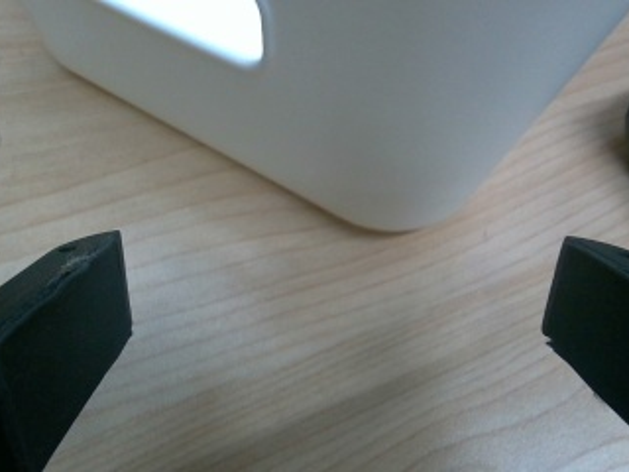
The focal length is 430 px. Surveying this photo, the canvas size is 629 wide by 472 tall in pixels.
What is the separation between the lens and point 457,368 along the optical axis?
12.5 centimetres

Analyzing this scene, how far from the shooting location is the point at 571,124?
0.174 metres

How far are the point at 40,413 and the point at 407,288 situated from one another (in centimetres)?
10.3

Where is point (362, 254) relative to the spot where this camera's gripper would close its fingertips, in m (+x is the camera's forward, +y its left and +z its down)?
(0.026, -0.011, -0.001)

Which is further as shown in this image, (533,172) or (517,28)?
(533,172)

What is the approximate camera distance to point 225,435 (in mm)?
112

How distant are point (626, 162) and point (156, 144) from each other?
17.9 centimetres

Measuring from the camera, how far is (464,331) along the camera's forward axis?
0.428ft

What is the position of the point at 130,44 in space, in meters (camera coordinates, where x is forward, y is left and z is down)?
(0.122, 0.054, -0.056)

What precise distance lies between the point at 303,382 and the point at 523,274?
0.261ft

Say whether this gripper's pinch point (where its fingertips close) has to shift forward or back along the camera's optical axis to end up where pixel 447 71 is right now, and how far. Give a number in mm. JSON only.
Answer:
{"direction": "back", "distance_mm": 35}

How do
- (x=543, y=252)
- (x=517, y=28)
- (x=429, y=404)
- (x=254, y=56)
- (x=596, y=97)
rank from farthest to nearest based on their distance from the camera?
(x=596, y=97), (x=543, y=252), (x=429, y=404), (x=254, y=56), (x=517, y=28)

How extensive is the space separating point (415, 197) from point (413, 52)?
0.049 m

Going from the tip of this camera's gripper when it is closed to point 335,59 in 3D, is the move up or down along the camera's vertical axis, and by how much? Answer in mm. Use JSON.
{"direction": "up", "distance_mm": 43}

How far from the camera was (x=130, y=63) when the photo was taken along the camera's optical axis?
0.131 meters

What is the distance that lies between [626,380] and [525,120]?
0.057 meters

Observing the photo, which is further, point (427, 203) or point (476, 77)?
point (427, 203)

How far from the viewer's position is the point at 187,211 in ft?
0.470

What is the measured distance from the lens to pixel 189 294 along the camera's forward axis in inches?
5.10

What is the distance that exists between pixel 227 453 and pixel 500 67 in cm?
10.8

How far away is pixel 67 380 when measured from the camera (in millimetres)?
66

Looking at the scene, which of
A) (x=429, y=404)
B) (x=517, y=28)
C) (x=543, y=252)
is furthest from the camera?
(x=543, y=252)

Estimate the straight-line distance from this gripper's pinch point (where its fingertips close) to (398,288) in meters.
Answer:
0.032

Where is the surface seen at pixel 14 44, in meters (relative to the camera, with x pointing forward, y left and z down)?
(0.178, 0.130, -0.083)

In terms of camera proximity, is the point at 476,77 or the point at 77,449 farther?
the point at 77,449

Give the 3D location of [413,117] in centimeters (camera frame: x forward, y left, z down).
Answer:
(9.0, -2.1, -2.5)

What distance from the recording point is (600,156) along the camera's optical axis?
16.8 cm
